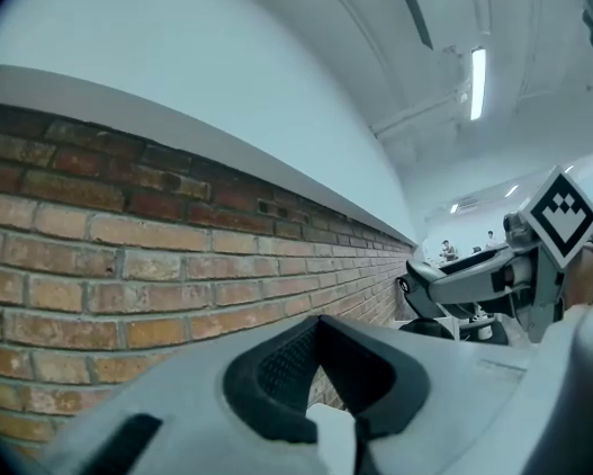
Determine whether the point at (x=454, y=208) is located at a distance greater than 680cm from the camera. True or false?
False
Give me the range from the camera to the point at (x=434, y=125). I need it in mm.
1902mm
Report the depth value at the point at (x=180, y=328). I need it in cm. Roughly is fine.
27cm
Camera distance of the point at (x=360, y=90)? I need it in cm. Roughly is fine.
153cm
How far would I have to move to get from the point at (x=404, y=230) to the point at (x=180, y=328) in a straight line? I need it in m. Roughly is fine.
1.89m
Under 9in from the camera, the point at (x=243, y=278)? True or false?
False
